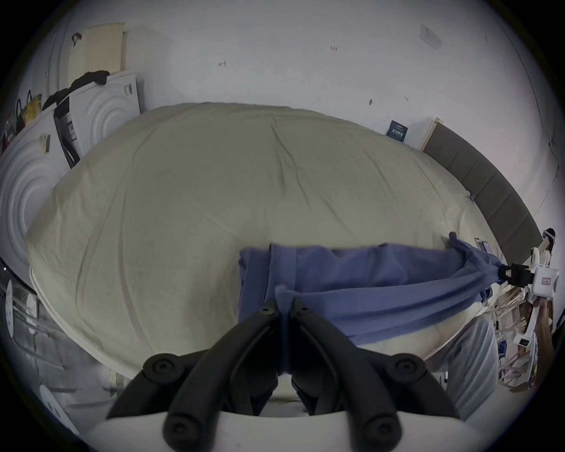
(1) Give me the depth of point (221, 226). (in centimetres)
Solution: 23 centimetres
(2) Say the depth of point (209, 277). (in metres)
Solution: 0.18 metres
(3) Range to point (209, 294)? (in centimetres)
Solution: 17 centimetres
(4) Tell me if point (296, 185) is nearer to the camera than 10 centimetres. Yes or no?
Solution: no
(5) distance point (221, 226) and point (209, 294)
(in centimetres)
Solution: 10 centimetres
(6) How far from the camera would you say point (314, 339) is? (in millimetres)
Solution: 63 millimetres
